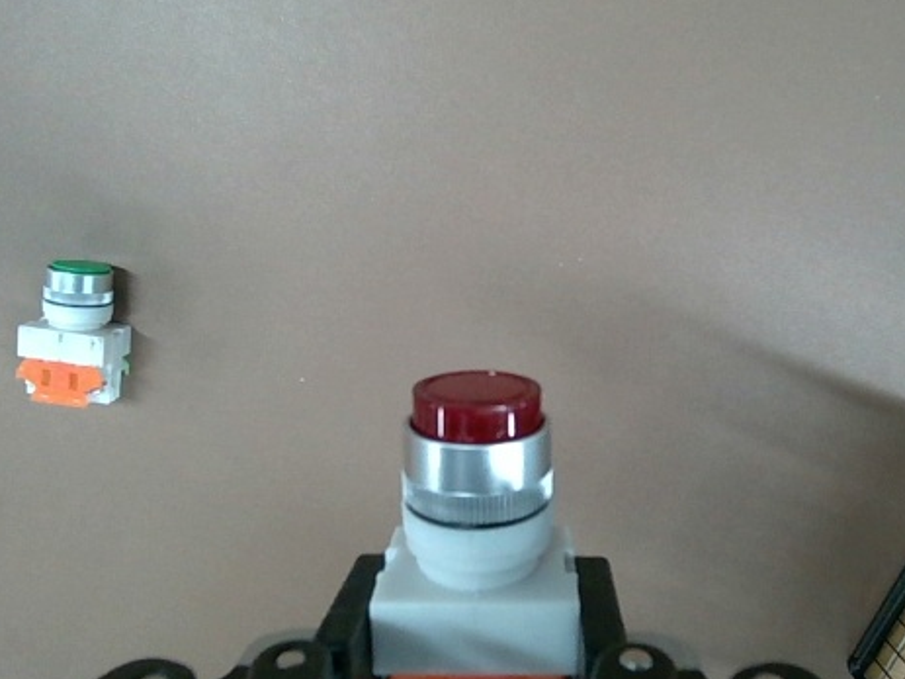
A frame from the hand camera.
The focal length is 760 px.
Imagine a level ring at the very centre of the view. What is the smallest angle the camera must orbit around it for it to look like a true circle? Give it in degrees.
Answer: About 12 degrees.
